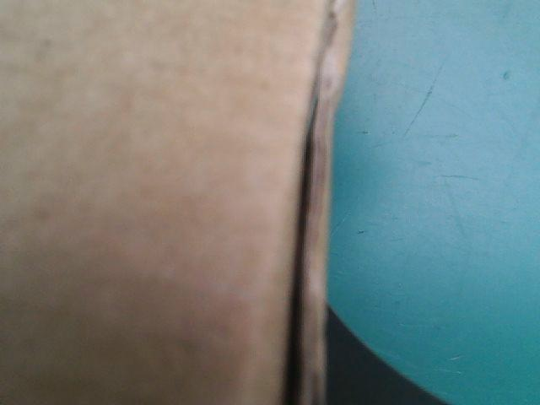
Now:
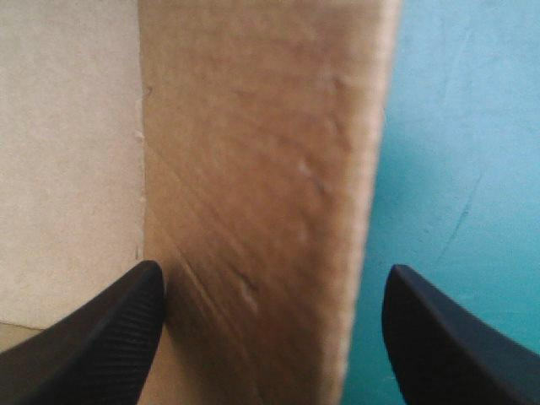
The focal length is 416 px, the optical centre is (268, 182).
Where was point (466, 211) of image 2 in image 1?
[433, 89]
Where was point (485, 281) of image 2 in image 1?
[444, 148]
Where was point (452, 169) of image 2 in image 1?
[425, 54]
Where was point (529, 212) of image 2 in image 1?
[479, 92]
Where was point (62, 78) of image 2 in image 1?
out of view
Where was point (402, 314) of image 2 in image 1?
on the gripper
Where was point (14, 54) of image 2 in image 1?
out of view
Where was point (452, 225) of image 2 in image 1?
[422, 100]
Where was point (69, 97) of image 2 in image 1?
out of view
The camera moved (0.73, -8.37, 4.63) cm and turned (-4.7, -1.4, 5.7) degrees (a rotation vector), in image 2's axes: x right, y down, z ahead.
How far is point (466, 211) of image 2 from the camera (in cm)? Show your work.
In image 1: (433, 89)
Lens distortion: small
Without the rotation = (433, 89) rotated by (4.7, 1.4, -5.7) degrees = (437, 34)
Parallax in y = 34 - 211 = -177 px
Pixels from centre = 34 - 182 = -148 px
Depth = (focal length * move down - pixels from centre * move ahead) / parallax = (416 * (-8.37) - (-148) * 4.63) / (-177) = (-3481.92 - (-685.24)) / (-177) = -2796.68 / (-177) = 15.8 cm
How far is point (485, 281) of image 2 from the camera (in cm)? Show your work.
In image 1: (444, 148)
Lens distortion: small
Without the rotation = (444, 148) rotated by (4.7, 1.4, -5.7) degrees = (452, 95)
Parallax in y = 95 - 281 = -186 px
Pixels from centre = 95 - 182 = -87 px
Depth = (focal length * move down - pixels from centre * move ahead) / parallax = (416 * (-8.37) - (-87) * 4.63) / (-186) = (-3481.92 - (-402.81)) / (-186) = -3079.11 / (-186) = 16.6 cm
